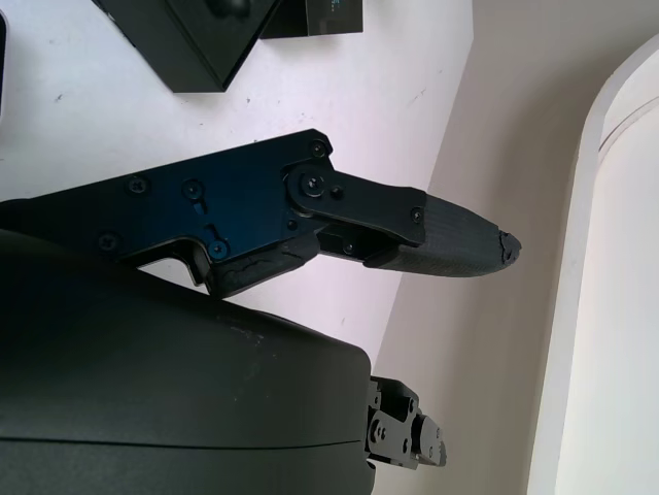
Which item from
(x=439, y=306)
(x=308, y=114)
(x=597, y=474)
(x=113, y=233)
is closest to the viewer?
(x=113, y=233)

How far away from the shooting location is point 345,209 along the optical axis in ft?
0.306

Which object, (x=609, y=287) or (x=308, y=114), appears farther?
(x=609, y=287)

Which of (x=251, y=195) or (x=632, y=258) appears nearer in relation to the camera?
(x=251, y=195)

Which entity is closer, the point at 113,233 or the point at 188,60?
the point at 113,233

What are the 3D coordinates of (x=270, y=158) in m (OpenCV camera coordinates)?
(-0.015, -0.020, 0.089)

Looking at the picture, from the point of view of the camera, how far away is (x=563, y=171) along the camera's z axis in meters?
0.804

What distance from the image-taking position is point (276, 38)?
28.5 centimetres

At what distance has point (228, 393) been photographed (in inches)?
2.57

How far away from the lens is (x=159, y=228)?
0.076 metres

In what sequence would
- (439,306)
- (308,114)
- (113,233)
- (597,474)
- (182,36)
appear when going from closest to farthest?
(113,233)
(182,36)
(308,114)
(597,474)
(439,306)

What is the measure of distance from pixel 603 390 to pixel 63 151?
2.600 feet

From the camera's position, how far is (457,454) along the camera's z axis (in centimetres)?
71.5

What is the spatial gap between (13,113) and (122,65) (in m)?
0.055

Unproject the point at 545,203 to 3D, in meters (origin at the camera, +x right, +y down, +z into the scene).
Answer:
(0.411, -0.088, 0.800)

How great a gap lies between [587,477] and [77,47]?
32.17 inches

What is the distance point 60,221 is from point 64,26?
0.493ft

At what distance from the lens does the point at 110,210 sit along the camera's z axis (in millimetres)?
72

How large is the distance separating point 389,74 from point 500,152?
19.20 inches

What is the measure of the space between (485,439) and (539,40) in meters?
0.848

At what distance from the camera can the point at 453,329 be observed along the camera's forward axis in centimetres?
78.1

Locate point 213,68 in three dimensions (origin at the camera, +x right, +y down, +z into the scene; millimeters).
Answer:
(-59, -85, 191)

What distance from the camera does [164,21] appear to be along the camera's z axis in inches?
6.69
